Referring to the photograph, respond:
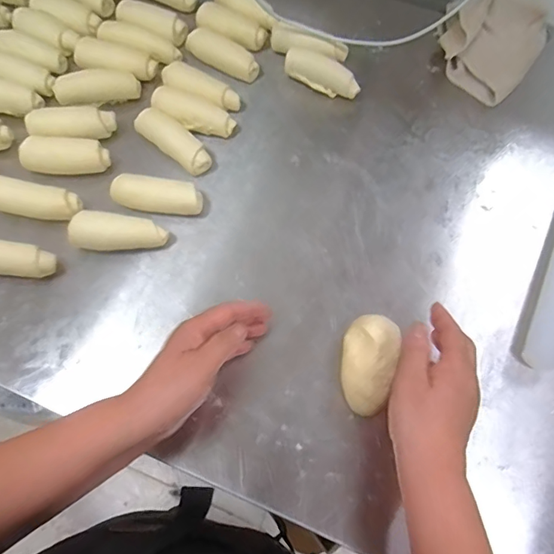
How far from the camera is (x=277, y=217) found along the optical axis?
505 millimetres

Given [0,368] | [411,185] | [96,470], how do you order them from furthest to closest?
[411,185], [0,368], [96,470]

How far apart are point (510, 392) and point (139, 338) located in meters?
0.356

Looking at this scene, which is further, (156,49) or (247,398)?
(156,49)

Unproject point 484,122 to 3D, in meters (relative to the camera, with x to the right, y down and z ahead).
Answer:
(0.255, -0.190, 0.574)

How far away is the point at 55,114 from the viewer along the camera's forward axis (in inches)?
20.69

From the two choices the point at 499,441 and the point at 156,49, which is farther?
the point at 156,49

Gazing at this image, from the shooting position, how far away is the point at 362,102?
1.874 ft

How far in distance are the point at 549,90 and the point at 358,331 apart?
442 mm

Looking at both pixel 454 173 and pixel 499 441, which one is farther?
pixel 454 173

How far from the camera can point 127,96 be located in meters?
0.571

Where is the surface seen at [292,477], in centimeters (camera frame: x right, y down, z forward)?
(1.4, 17.2, 40.1)

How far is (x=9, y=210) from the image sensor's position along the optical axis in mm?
488

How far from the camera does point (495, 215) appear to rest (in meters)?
0.521

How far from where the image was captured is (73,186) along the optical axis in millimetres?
524

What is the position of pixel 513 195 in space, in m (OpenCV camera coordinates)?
(0.270, -0.093, 0.534)

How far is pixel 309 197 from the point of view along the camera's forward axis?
0.514 m

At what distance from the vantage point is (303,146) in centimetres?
54.2

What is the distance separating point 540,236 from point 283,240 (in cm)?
28.2

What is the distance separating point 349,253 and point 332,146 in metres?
0.137

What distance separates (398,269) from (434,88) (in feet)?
0.883

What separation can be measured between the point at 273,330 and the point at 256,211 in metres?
0.135

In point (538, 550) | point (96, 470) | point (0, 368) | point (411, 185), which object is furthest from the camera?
point (411, 185)
